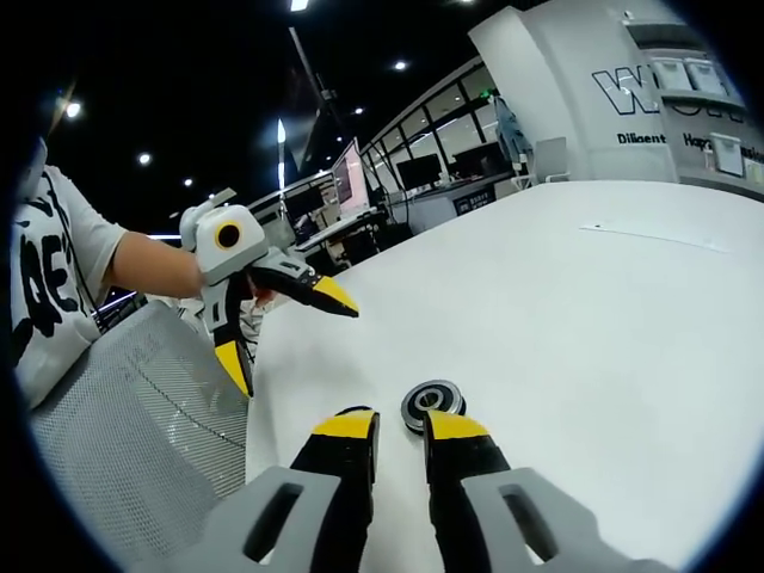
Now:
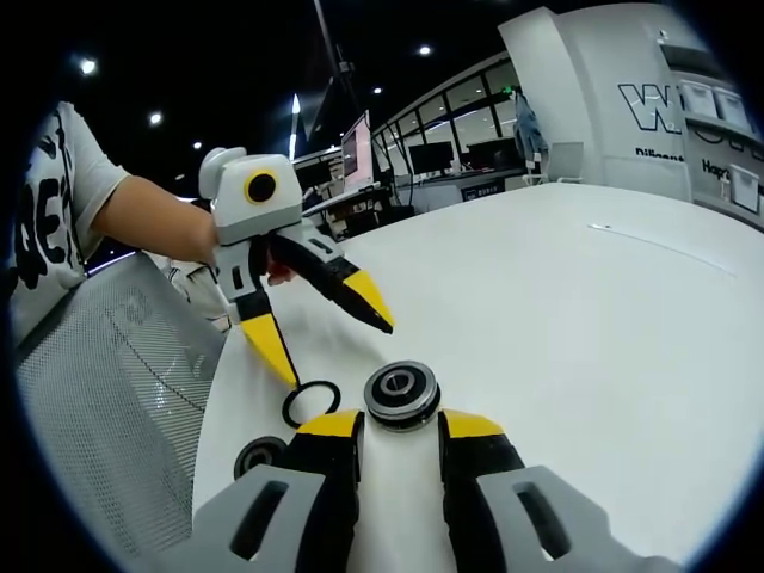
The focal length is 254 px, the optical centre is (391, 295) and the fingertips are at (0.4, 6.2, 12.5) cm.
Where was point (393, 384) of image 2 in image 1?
[425, 401]
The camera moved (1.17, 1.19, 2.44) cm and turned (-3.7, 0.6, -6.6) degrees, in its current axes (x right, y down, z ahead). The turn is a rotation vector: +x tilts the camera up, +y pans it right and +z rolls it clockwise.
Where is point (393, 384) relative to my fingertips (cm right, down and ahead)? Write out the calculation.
Match in image 1: (425, 401)
Lens distortion: too large to triangulate
Depth by eye ≈ 13.7 cm
Right of the camera ≈ 0.1 cm
Down from the camera ≈ 5.1 cm
Offset = (right, down, depth) - fingertips = (0.1, 5.1, 13.7) - (0.4, 6.2, 12.5) = (-0.3, -1.1, 1.2) cm
Would closing now pinch that exact spot? maybe
